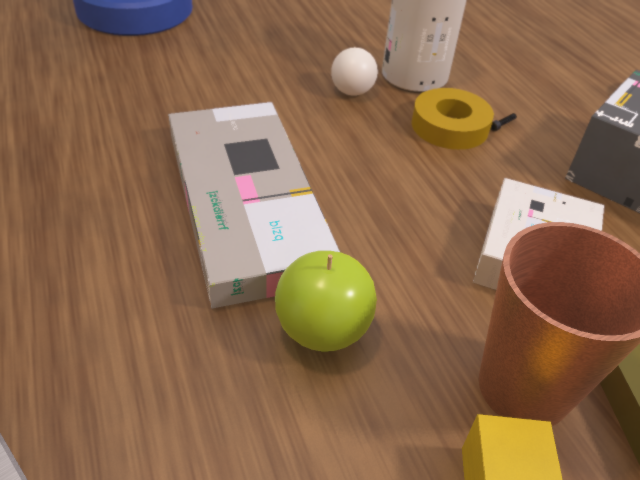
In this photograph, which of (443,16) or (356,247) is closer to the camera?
(356,247)

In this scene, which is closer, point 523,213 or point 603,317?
point 603,317

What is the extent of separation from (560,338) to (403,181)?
0.796 feet

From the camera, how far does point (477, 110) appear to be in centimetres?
54.6

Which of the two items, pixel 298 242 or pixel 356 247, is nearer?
pixel 298 242

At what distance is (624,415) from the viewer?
348 millimetres

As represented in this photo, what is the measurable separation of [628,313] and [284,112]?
1.131 feet

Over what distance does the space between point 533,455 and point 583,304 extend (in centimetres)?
9.3

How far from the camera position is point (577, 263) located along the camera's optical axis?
334 millimetres

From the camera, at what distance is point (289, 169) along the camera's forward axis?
463 mm

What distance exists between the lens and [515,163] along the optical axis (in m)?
0.525

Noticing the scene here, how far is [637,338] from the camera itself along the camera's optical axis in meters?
0.273

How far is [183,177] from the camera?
0.450 meters

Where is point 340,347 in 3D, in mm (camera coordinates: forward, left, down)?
(357, -12, 62)

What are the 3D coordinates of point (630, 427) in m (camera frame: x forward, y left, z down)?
(0.343, -0.172, 0.104)

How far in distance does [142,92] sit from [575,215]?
1.269ft

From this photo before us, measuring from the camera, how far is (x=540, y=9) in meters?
0.753

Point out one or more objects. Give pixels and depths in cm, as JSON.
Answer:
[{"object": "cup", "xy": [576, 296], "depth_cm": 34.5}, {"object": "box", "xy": [245, 199], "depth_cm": 43.6}]
